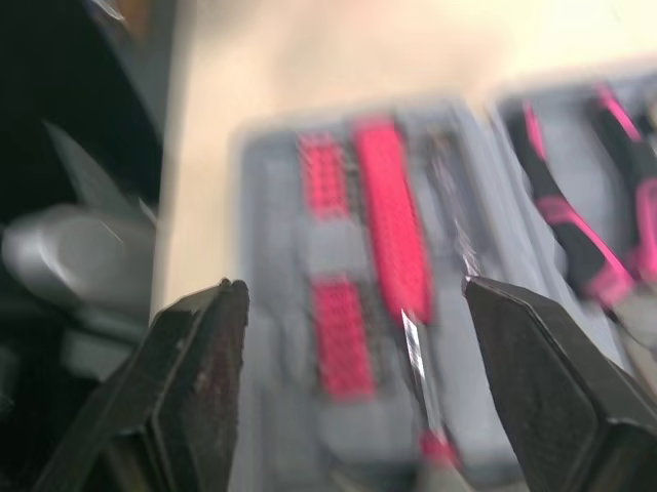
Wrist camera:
Input: Estimate the distance between the camera and pixel column 196, row 347. No need to be exact.
Output: 0.07 m
Input: Find the distance between pixel column 443, row 237 and the camera. No need to be exact.
Output: 0.18 m
Input: Please determine whether pixel column 495, row 203 is closer to the camera than pixel column 181, row 165. (Y/N)
Output: Y
Input: At what distance from the camera does pixel column 464, row 16 appear? No need to be exact.
Output: 0.26 m
Input: Quick one: depth of pixel column 634, row 43? No need to be exact.
Output: 0.23 m
